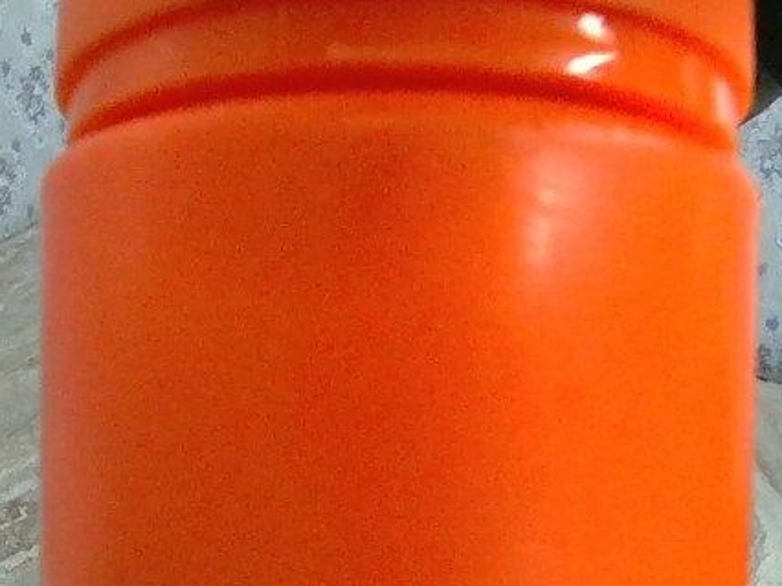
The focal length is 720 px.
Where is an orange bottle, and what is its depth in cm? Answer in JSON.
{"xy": [401, 201], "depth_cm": 4.3}
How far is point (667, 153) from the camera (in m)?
0.047
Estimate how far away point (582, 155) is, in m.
0.045
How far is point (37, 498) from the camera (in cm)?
41.6
